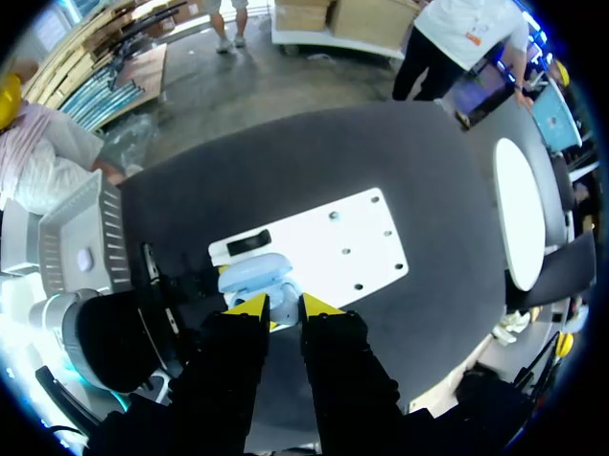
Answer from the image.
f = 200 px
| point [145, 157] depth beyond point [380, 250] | 65.3 centimetres |
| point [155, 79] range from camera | 93.9 centimetres |
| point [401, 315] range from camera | 31.1 centimetres |
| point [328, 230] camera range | 30.8 centimetres |
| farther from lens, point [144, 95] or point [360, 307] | point [144, 95] |
